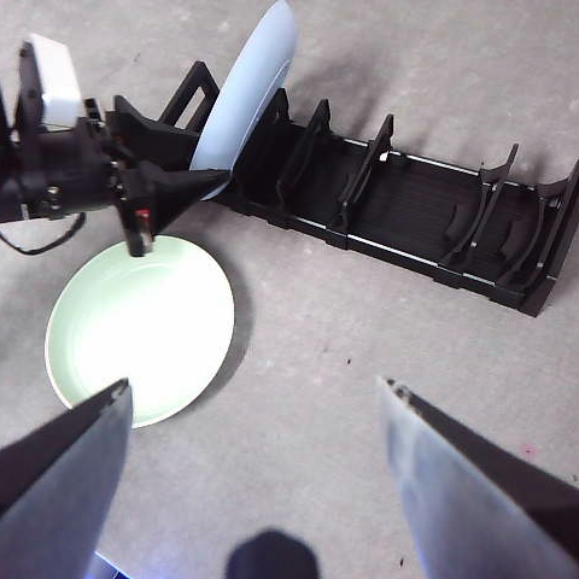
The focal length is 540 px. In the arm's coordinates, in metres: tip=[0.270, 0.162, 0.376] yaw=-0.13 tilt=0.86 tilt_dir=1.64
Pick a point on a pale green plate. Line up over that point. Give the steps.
Pale green plate: pixel (142, 326)
Where the gripper would land: (356, 511)
Gap right in the image ≈ -0.205 m
Gap up in the image ≈ 0.177 m
Image right, in the arm's axes = (cos(yaw), sin(yaw)) = (cos(-0.13), sin(-0.13)) = (0.992, -0.130)
Image up, in the arm's axes = (-sin(yaw), cos(yaw)) = (0.130, 0.992)
Move = gap right × image right + gap up × image up = -0.205 × (0.992, -0.130) + 0.177 × (0.130, 0.992) = (-0.180, 0.202) m
Goal = tip + move = (0.270, 0.162) + (-0.180, 0.202) = (0.090, 0.364) m
Distance to move = √((-0.180)² + 0.202²) = 0.271 m
Lined up already (within 0.02 m)? 0.271 ≥ 0.02, so no
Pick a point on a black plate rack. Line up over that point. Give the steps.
Black plate rack: pixel (437, 205)
Where the gripper would land: (356, 511)
Gap right in the image ≈ 0.097 m
Gap up in the image ≈ 0.273 m
Image right, in the arm's axes = (cos(yaw), sin(yaw)) = (cos(-0.13), sin(-0.13)) = (0.992, -0.130)
Image up, in the arm's axes = (-sin(yaw), cos(yaw)) = (0.130, 0.992)
Move = gap right × image right + gap up × image up = 0.097 × (0.992, -0.130) + 0.273 × (0.130, 0.992) = (0.132, 0.258) m
Goal = tip + move = (0.270, 0.162) + (0.132, 0.258) = (0.402, 0.420) m
Distance to move = √(0.132² + 0.258²) = 0.290 m
Lined up already (within 0.02 m)? 0.290 ≥ 0.02, so no
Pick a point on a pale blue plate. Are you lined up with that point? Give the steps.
Pale blue plate: pixel (250, 86)
Where the gripper would land: (356, 511)
Gap right in the image ≈ -0.051 m
Gap up in the image ≈ 0.296 m
Image right, in the arm's axes = (cos(yaw), sin(yaw)) = (cos(-0.13), sin(-0.13)) = (0.992, -0.130)
Image up, in the arm's axes = (-sin(yaw), cos(yaw)) = (0.130, 0.992)
Move = gap right × image right + gap up × image up = -0.051 × (0.992, -0.130) + 0.296 × (0.130, 0.992) = (-0.012, 0.300) m
Goal = tip + move = (0.270, 0.162) + (-0.012, 0.300) = (0.258, 0.462) m
Distance to move = √((-0.012)² + 0.300²) = 0.300 m
Lined up (within 0.02 m)? 0.300 ≥ 0.02, so no
